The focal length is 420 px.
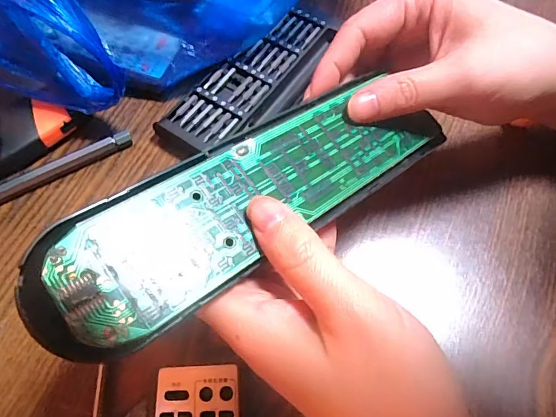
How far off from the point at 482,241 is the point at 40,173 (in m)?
0.274

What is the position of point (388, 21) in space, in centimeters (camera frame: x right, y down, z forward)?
(5.0, -8.5, 19.3)

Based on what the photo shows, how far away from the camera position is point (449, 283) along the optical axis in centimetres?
24.7

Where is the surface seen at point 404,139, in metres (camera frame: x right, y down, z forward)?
(0.058, -0.032, 0.199)

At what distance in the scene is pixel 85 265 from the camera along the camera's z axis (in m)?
0.121

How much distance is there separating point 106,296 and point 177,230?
0.101 feet

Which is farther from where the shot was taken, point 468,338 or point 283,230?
point 468,338

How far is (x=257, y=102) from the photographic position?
0.924 feet

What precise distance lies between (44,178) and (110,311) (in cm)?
17.4

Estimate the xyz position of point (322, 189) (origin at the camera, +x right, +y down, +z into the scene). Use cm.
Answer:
(1.8, -0.8, 16.8)

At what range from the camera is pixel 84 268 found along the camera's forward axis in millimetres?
120

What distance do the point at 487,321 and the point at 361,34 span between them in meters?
0.167

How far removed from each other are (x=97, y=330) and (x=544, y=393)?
22.3 centimetres

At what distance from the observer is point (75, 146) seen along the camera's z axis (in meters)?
0.272

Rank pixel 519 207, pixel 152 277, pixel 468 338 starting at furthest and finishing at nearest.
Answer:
pixel 519 207
pixel 468 338
pixel 152 277

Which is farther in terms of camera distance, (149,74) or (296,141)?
(149,74)

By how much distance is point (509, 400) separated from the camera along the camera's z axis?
8.62 inches

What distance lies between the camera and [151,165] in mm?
269

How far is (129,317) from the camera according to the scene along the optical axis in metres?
0.120

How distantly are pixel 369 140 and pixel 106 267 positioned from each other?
124 millimetres

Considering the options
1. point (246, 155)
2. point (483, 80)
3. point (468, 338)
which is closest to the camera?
point (246, 155)

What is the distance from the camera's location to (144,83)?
0.286 metres
